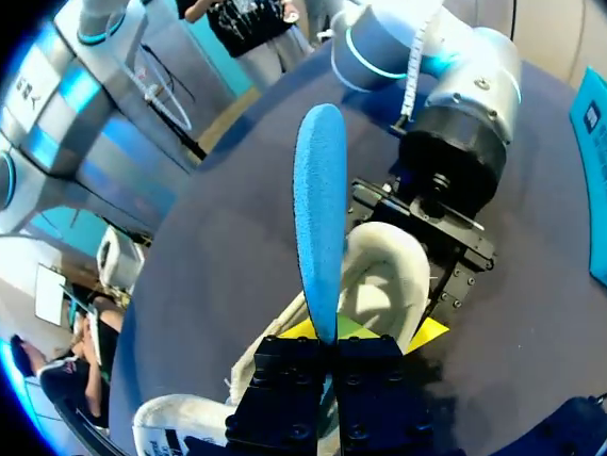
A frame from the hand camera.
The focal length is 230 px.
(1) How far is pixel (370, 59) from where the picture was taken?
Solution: Around 19.6 cm.
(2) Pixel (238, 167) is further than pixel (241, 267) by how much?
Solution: Around 7.7 cm.
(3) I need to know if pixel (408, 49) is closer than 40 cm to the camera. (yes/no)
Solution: Yes.
